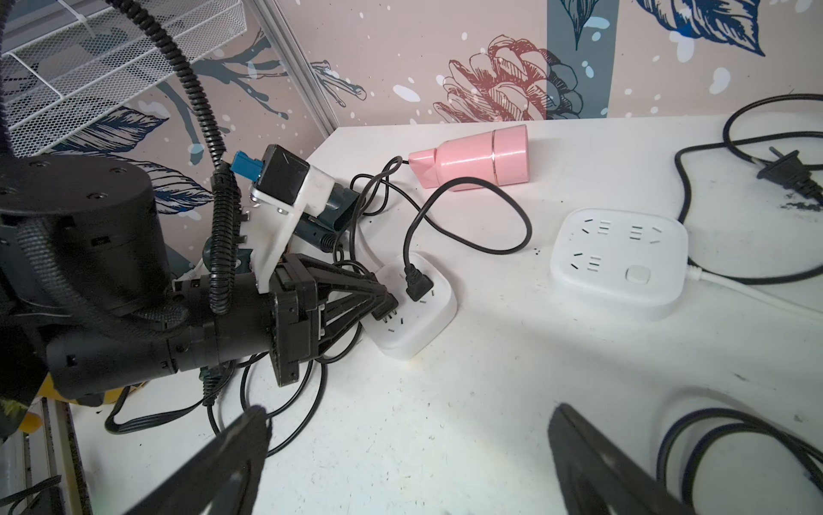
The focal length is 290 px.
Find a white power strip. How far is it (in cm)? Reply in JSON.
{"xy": [621, 252], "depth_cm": 25.7}
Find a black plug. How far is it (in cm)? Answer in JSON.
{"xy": [418, 281], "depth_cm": 30.1}
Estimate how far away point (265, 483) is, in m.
0.274
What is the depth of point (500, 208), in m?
0.381
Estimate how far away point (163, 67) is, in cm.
46.0
